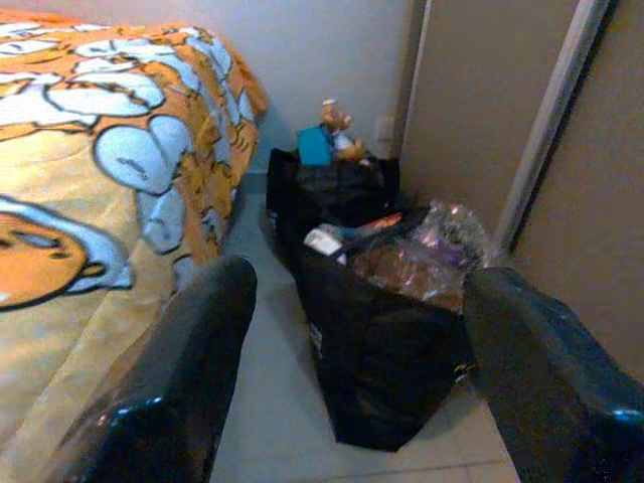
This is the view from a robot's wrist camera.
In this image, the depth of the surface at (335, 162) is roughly 110.5 cm.
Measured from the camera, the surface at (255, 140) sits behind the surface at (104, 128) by 65.5 cm.
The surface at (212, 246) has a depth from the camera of 76.6 cm.
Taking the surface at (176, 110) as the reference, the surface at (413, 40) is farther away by 49.5 cm.
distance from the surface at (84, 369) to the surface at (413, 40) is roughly 116.9 cm
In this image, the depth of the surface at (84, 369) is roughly 30.1 cm.
